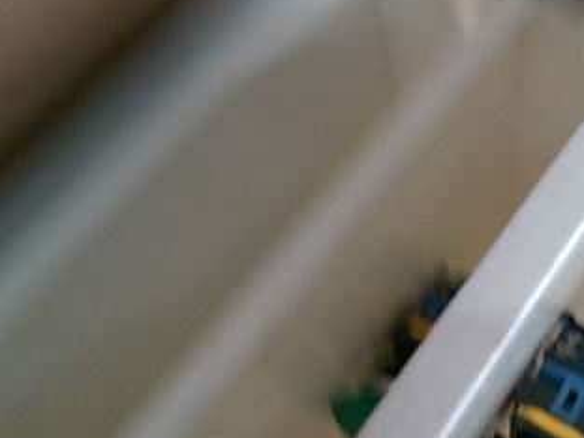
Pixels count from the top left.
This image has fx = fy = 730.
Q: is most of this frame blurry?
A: Yes, most of it.
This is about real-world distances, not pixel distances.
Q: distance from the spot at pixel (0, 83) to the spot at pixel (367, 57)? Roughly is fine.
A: approximately 147 mm
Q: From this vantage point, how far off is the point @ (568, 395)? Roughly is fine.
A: approximately 176 mm
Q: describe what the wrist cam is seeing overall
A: Pale bars run diagonally across a beige background, and much of the view is out of focus. Small blue, yellow, green and dark objects show at the lower right, on either side of the nearest bar. A brownish blurred shape fills the top left corner.
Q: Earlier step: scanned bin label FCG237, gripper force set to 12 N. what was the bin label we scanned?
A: FCG237
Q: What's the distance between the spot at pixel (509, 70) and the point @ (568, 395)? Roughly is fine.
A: approximately 133 mm
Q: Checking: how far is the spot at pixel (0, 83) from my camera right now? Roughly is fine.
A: approximately 214 mm
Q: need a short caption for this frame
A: Blurry close-up of pale diagonal bars with small colourful objects at the lower right.
